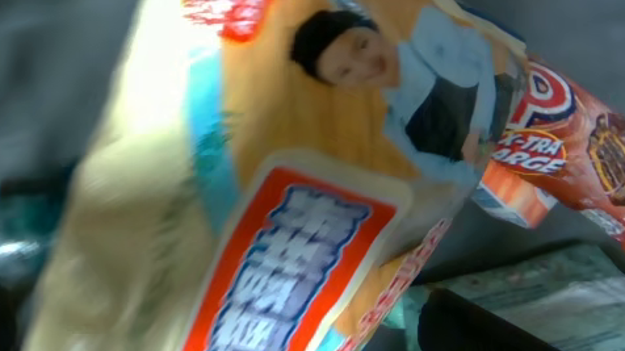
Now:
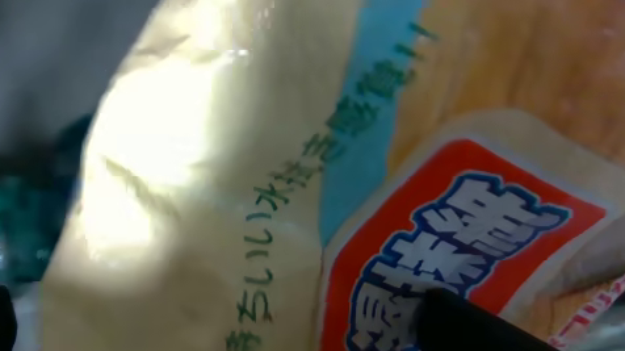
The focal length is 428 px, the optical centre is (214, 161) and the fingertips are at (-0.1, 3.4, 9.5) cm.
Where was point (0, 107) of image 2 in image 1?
[31, 143]
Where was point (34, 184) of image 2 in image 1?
[55, 198]
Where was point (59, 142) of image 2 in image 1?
[68, 166]
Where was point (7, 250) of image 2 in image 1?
[40, 241]
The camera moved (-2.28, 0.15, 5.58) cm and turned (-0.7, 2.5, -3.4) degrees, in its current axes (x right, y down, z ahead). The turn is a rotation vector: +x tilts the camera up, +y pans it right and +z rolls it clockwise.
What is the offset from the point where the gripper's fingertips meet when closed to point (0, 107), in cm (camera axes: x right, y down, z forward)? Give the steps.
Match in image 1: (31, 143)
Lens distortion: small
Without the rotation = (31, 143) rotated by (0.7, -2.5, 3.4) degrees = (10, 126)
Parallax in y = 126 − 107 = 19 px
Pixels from centre = 126 − 161 = -35 px
Depth = (focal length × move down − pixels from centre × move ahead) ÷ parallax = (428 × 0.15 − (-35) × 5.58) ÷ 19 = (64.2 − (-195.3)) ÷ 19 = 259.5 ÷ 19 = 13.7 cm
Right of the camera = (x − centre x) × depth ÷ focal length = (0 − 214) × 13.7 ÷ 428 = -6.8 cm
Down from the camera = (y − centre y) × depth ÷ focal length = (107 − 161) × 13.7 ÷ 428 = -1.7 cm
Offset = (right, down, depth) − fingertips = (-6.8, -1.7, 13.7) − (-0.1, 3.4, 9.5) = (-6.7, -5.1, 4.2) cm
Would the fingertips close on that exact spot? no
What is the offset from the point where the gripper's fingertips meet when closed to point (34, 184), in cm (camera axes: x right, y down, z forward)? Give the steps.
Match in image 1: (55, 198)
Lens distortion: small
Without the rotation = (55, 198) rotated by (0.7, -2.5, 3.4) degrees = (32, 183)
Parallax in x = 32 − 34 = -2 px, too small to triangulate
Depth ≈ 13.1 cm
Right of the camera = (x − centre x) × depth ÷ focal length = (34 − 214) × 13.1 ÷ 428 = -5.5 cm
Down from the camera = (y − centre y) × depth ÷ focal length = (184 − 161) × 13.1 ÷ 428 = 0.7 cm
Offset = (right, down, depth) − fingertips = (-5.5, 0.7, 13.1) − (-0.1, 3.4, 9.5) = (-5.4, -2.7, 3.6) cm
Would the fingertips close on that exact spot? no
